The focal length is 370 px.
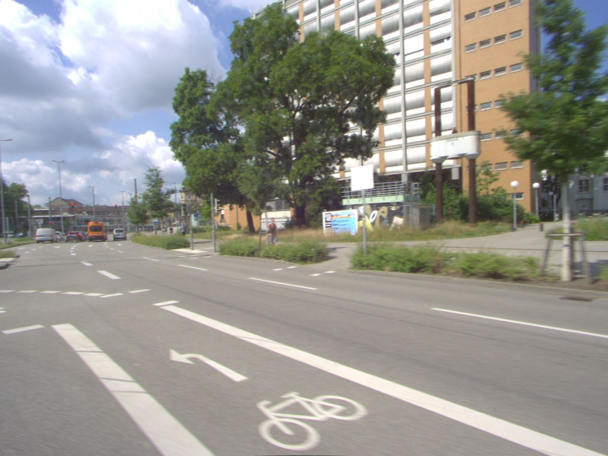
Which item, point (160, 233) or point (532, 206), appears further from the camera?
point (532, 206)

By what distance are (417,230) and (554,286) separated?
1532 centimetres

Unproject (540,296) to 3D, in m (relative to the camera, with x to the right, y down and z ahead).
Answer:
(4.97, 1.38, 7.86)

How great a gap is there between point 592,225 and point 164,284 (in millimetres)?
18460

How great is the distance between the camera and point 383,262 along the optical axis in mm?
12009

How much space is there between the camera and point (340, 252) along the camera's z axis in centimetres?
1799

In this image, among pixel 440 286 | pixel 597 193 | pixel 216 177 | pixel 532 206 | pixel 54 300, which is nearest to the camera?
pixel 54 300

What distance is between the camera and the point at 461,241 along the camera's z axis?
19.9 meters

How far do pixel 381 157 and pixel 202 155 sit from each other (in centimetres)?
3084

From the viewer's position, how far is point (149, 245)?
34.5 metres

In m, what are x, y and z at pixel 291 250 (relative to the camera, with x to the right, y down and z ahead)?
(-0.51, 0.88, 15.25)

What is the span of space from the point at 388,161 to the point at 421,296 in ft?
159

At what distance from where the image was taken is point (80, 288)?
986cm

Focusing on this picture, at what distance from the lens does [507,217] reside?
3196 cm

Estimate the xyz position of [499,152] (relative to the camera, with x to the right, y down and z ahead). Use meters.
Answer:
(23.52, -8.80, 45.47)

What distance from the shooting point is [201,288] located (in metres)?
9.51

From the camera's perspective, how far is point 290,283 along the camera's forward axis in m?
10.1

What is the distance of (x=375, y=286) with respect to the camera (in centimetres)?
950

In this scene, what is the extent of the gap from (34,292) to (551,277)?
41.9 feet

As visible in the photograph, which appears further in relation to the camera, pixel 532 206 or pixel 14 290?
pixel 532 206

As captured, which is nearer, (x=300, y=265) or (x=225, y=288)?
(x=225, y=288)

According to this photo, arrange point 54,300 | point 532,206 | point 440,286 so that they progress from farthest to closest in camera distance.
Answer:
point 532,206
point 440,286
point 54,300

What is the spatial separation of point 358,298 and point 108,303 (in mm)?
5261
